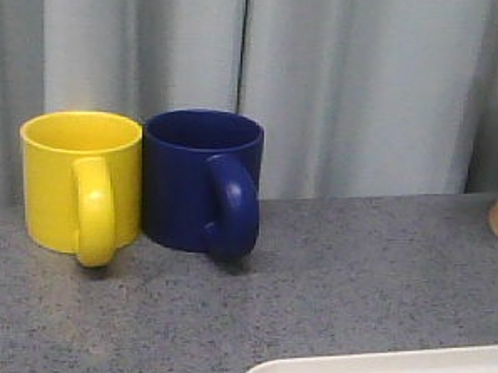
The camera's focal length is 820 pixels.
Query: The yellow mug located at <82, 154> — how wide is it in reality?
(1) 83 mm
(2) 159 mm
Result: (1) 83 mm
Query: distance the yellow mug located at <82, 154> and the blue mug located at <201, 154>
(1) 21 mm
(2) 42 mm
(3) 160 mm
(4) 82 mm
Result: (4) 82 mm
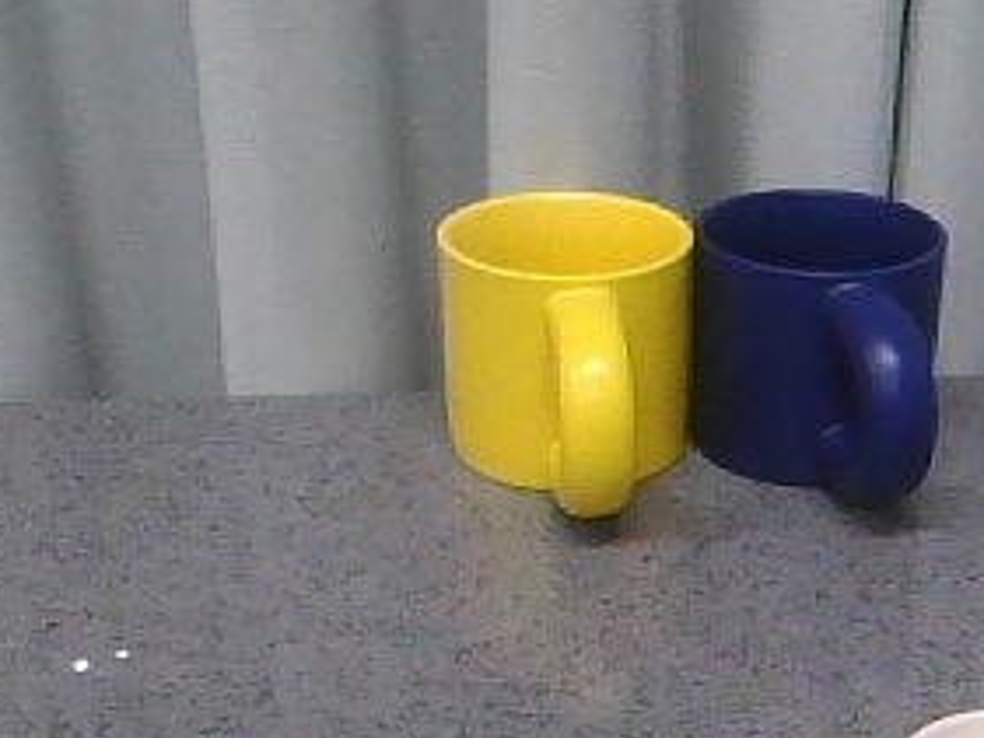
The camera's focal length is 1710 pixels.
Query: distance the blue mug located at <817, 281> and the yellow mug located at <558, 281>
(1) 45 mm
(2) 13 mm
(3) 24 mm
(4) 85 mm
Result: (4) 85 mm
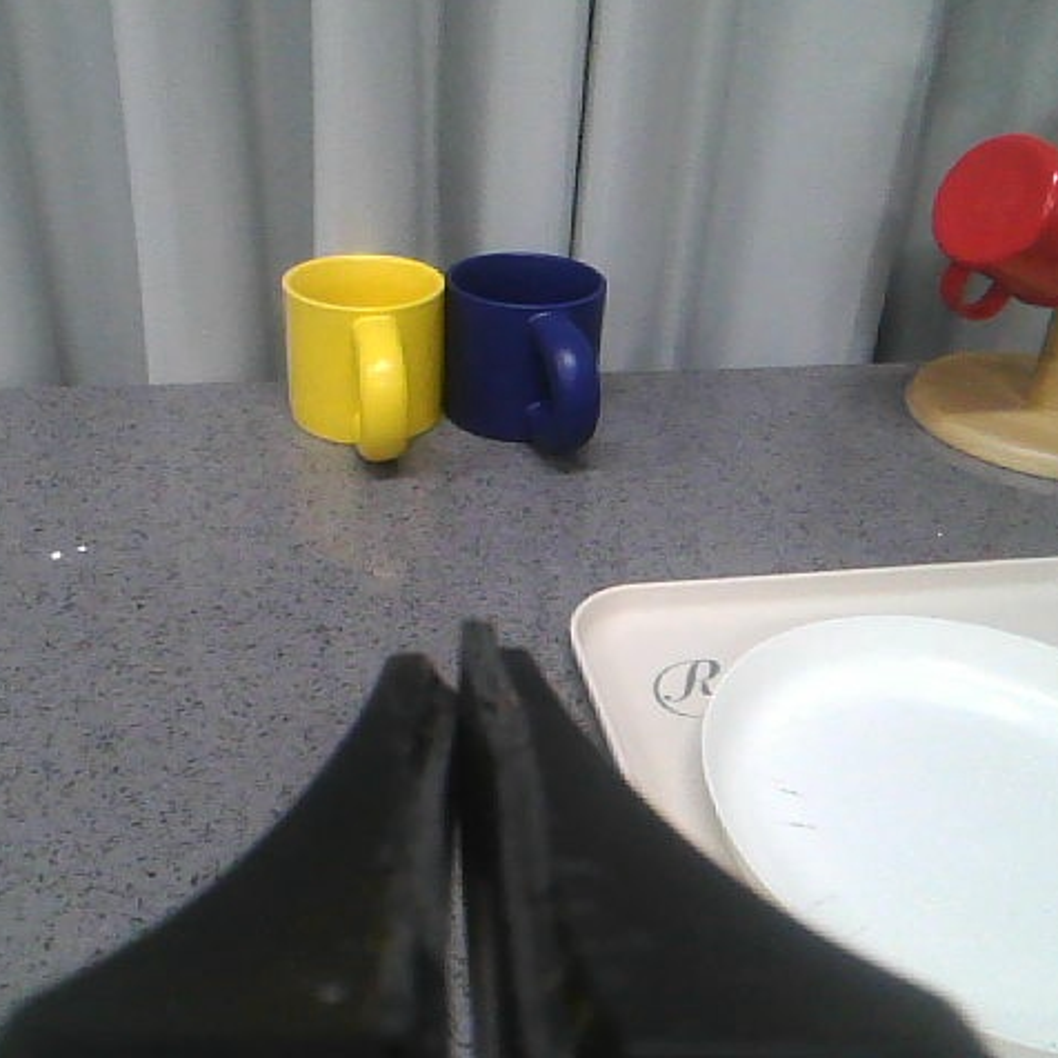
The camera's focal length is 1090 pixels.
Query: distance the white plate located at <936, 790> and the yellow mug located at <358, 312>
(1) 340 mm
(2) 213 mm
Result: (1) 340 mm
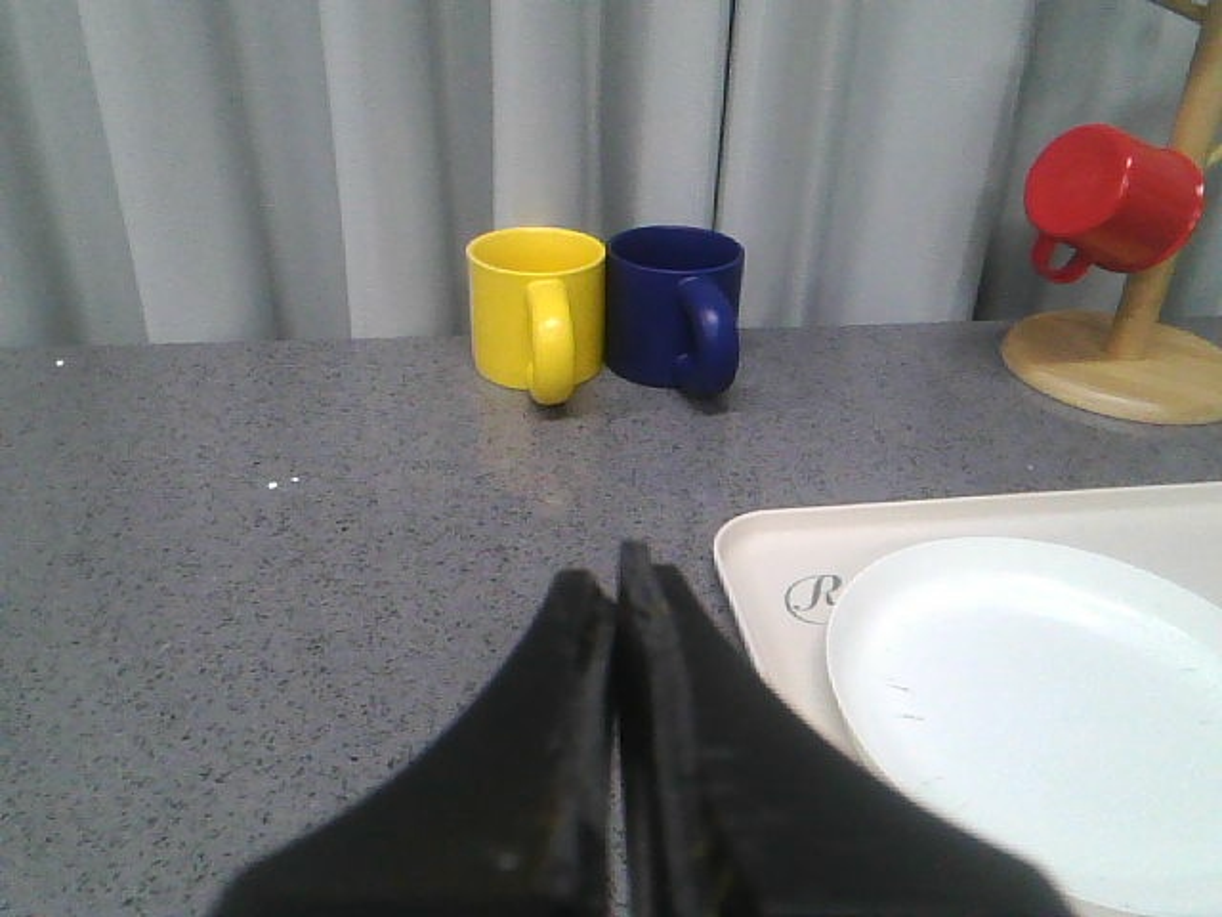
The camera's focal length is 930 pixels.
Query: distance the blue mug located at <673, 276> and the yellow mug located at <537, 276>
(1) 161 mm
(2) 82 mm
(3) 318 mm
(4) 626 mm
Result: (2) 82 mm
